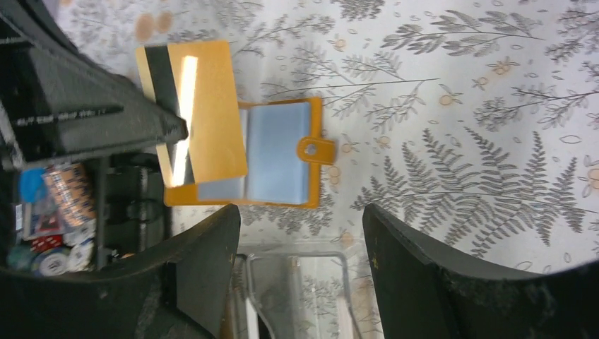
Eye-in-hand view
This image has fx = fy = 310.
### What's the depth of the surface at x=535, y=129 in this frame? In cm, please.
21.2

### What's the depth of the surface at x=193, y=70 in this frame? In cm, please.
17.9

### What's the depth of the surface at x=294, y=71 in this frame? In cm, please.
30.1

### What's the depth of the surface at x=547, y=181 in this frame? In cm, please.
20.8

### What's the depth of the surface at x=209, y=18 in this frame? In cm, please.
35.6

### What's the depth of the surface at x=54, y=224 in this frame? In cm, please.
37.3

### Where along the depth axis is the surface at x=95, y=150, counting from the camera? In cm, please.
16.9

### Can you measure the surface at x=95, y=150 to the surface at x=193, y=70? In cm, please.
7.1

